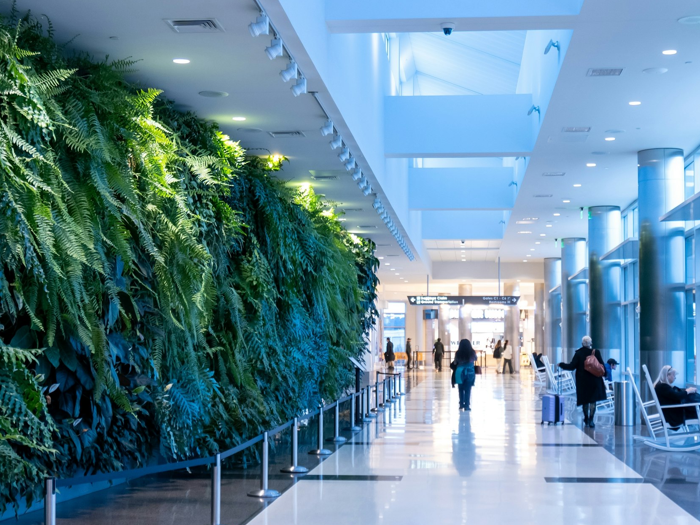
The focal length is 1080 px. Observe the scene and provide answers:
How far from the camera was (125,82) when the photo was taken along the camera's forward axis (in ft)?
30.7

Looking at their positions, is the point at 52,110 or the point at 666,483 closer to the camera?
the point at 52,110

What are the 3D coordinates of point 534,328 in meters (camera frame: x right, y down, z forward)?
(8.10, 2.90, 47.10)

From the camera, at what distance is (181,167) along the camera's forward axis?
9653mm

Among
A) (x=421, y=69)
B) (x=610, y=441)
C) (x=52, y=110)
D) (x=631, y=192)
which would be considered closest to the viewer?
(x=52, y=110)

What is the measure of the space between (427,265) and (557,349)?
5.51 m

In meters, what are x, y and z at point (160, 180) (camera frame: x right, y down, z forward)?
(-1.53, -0.66, 8.74)

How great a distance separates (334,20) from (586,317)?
834 inches

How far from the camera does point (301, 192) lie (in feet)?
49.7

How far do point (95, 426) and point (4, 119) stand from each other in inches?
103

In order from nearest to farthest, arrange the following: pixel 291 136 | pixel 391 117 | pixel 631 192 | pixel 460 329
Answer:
pixel 291 136, pixel 391 117, pixel 631 192, pixel 460 329

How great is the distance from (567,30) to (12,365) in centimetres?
739

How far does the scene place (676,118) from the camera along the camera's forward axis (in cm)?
1397

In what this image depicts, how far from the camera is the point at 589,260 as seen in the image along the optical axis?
2365cm

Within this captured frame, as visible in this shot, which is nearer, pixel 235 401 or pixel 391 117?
pixel 235 401

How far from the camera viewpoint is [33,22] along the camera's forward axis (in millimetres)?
7904

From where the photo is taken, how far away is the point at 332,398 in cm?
1636

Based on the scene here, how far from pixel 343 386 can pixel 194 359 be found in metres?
7.85

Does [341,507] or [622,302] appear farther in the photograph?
[622,302]

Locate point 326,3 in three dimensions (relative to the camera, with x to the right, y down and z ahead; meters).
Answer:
(-0.22, -2.44, 10.20)

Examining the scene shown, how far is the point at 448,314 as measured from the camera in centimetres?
5385

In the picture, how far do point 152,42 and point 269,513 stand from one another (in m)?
3.76

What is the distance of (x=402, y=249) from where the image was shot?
1010 inches
